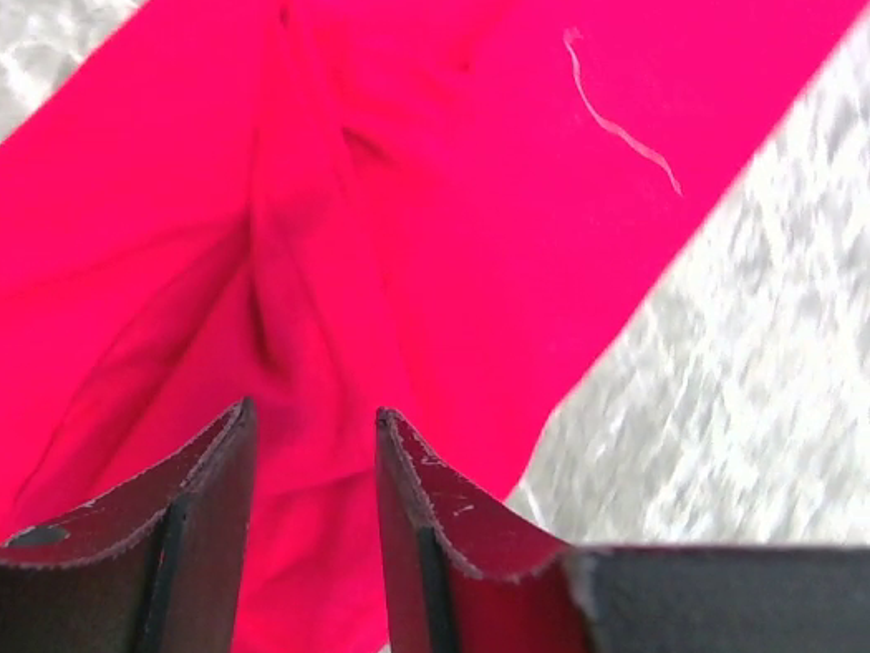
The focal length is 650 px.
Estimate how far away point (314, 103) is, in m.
0.218
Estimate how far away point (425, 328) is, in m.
0.236
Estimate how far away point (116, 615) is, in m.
0.061
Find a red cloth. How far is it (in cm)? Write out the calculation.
Pixel: (330, 191)
Edges: (98, 53), (566, 390)
Span in the image = sqrt((566 - 98)**2 + (390 - 53)**2) = 577 px
Actual span ~ 20.7 cm
Depth = focal length * actual span / span in the image = 650 * 20.7 / 577 = 23.3 cm
